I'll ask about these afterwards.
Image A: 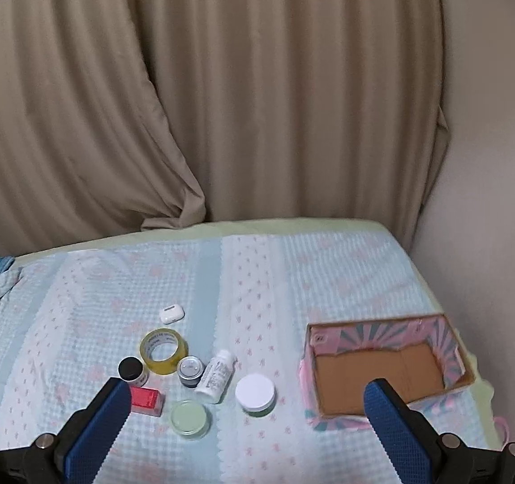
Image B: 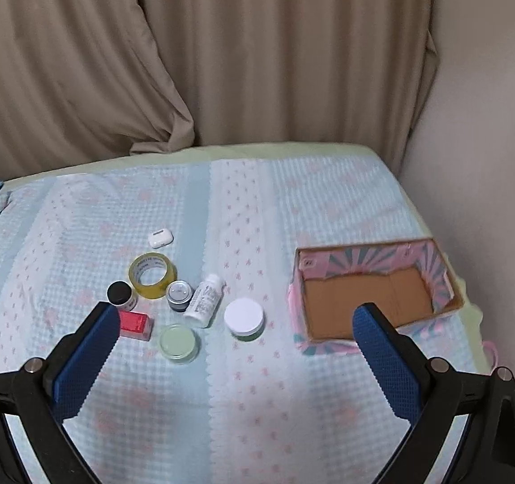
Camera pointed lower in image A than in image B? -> no
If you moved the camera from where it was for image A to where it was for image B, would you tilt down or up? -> down
